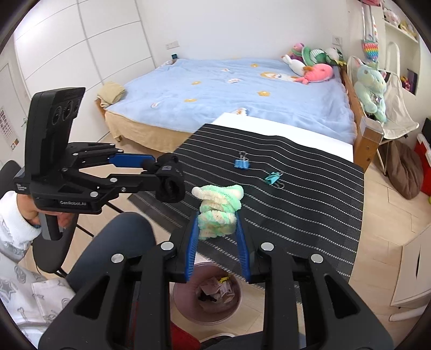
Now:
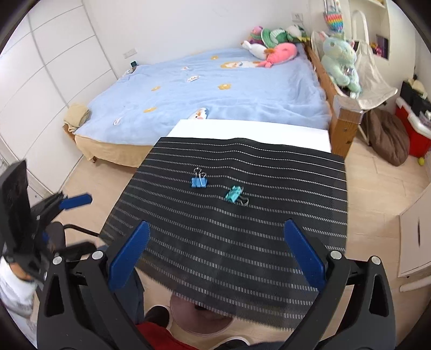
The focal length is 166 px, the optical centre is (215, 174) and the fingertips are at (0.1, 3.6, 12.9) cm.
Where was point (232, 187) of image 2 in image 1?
[271, 172]
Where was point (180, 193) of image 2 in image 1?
[223, 171]
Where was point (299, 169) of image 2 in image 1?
[328, 170]
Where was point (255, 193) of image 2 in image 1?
[289, 181]
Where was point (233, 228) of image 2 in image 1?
[268, 205]
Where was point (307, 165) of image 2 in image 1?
[334, 168]
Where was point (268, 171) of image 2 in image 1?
[301, 166]
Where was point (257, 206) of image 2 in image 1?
[290, 191]
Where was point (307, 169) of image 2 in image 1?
[334, 171]
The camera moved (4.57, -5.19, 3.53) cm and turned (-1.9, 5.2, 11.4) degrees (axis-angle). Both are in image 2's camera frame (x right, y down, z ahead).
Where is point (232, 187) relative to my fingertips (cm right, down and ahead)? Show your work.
Same point in image 1: (271, 172)
Lens distortion: small
Corrected for the turn = (271, 172) rotated by (1.9, -5.2, -11.4) degrees = (253, 157)
Parallax in y = 157 - 187 = -30 px
Pixels from centre = 157 - 174 = -17 px
Depth = (focal length × move down - pixels from centre × move ahead) / parallax = (166 × (-5.19) - (-17) × 3.53) / (-30) = (-861.54 - (-60.01)) / (-30) = -801.53 / (-30) = 26.7 cm
Right of the camera = (x - centre x) × depth / focal length = (232 - 215) × 26.7 / 166 = 2.7 cm
Down from the camera = (y - centre y) × depth / focal length = (187 - 174) × 26.7 / 166 = 2.1 cm
Offset = (right, down, depth) - fingertips = (2.7, 2.1, 26.7) - (0.1, 3.6, 12.9) = (2.6, -1.5, 13.8) cm
Is that point where the fingertips would close? no
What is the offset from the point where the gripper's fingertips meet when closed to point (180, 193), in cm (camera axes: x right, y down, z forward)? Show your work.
Same point in image 1: (223, 171)
Lens distortion: small
Corrected for the turn = (223, 171) rotated by (1.9, -5.2, -11.4) degrees = (207, 165)
Parallax in y = 165 - 193 = -28 px
Pixels from centre = 165 - 174 = -9 px
Depth = (focal length × move down - pixels from centre × move ahead) / parallax = (166 × (-5.19) - (-9) × 3.53) / (-28) = (-861.54 - (-31.77)) / (-28) = -829.77 / (-28) = 29.6 cm
Right of the camera ≈ -6.4 cm
Down from the camera ≈ 3.5 cm
Offset = (right, down, depth) - fingertips = (-6.4, 3.5, 29.6) - (0.1, 3.6, 12.9) = (-6.5, -0.1, 16.7) cm
Is that point where the fingertips would close? no
